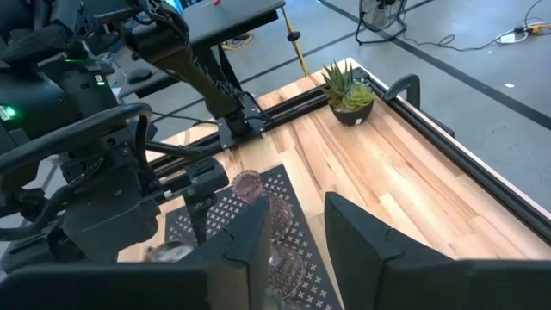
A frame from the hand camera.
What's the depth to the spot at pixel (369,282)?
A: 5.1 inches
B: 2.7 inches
B: 2.7 inches
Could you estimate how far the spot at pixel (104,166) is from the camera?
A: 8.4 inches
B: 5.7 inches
A: 8.4 inches
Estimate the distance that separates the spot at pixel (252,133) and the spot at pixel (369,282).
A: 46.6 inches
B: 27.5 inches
B: 27.5 inches
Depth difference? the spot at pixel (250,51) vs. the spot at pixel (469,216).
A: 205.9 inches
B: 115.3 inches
B: 115.3 inches
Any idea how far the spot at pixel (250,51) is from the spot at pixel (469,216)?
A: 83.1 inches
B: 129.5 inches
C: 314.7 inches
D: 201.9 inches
B: 129.5 inches
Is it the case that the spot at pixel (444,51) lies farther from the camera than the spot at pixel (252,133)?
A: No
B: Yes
B: Yes
